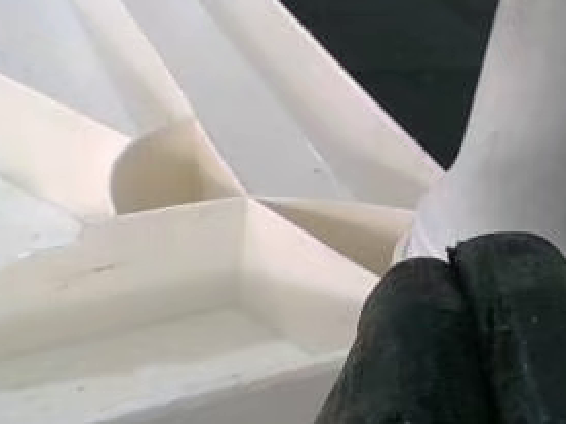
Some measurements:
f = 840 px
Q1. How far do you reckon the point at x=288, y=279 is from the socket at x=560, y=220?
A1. 5.9 centimeters

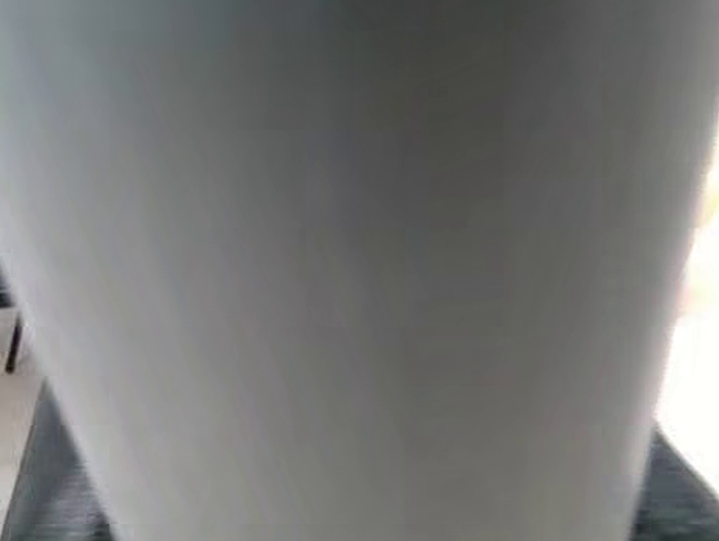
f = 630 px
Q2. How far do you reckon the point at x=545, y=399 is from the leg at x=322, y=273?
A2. 2.2 centimeters

